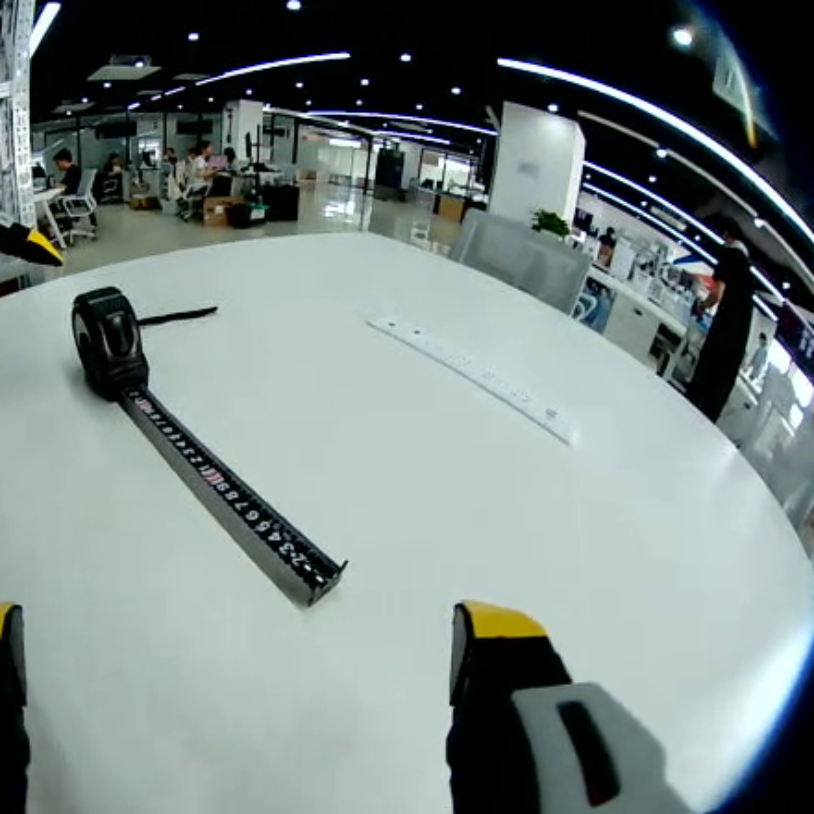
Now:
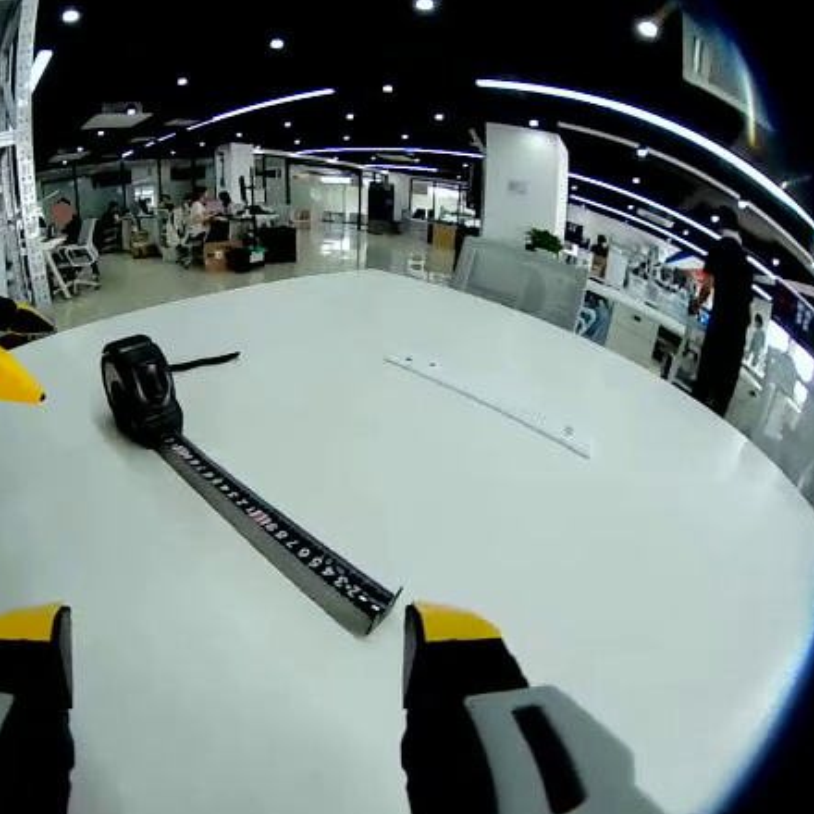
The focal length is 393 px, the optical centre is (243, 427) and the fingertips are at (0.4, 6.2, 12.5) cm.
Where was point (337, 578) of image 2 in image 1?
[283, 544]
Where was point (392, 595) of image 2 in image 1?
[337, 567]
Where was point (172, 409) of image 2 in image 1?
[139, 363]
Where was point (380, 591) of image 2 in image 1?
[325, 561]
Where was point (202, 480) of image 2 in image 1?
[161, 435]
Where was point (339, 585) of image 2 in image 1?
[284, 552]
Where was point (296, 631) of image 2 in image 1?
[238, 596]
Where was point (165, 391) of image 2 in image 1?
[131, 344]
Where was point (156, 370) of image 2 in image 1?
[122, 323]
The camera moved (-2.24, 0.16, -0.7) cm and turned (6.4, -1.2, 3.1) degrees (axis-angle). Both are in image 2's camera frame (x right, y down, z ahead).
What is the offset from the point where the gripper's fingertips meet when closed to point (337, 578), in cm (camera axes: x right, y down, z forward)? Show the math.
Match in image 1: (283, 544)
Lens distortion: too large to triangulate
Depth ≈ 20.2 cm
Right of the camera ≈ 5.2 cm
Down from the camera ≈ 8.4 cm
From the fingertips = (right, down, depth) − fingertips = (5.2, 8.4, 20.2) − (0.4, 6.2, 12.5) = (4.8, 2.2, 7.7) cm
If I closed now, would that point be between the fingertips? no
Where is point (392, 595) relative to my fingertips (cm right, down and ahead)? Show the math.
Match in image 1: (337, 567)
Lens distortion: too large to triangulate
Depth ≈ 18.8 cm
Right of the camera ≈ 8.1 cm
Down from the camera ≈ 9.1 cm
From the fingertips = (right, down, depth) − fingertips = (8.1, 9.1, 18.8) − (0.4, 6.2, 12.5) = (7.7, 2.9, 6.3) cm
If I closed now, would that point be between the fingertips? no
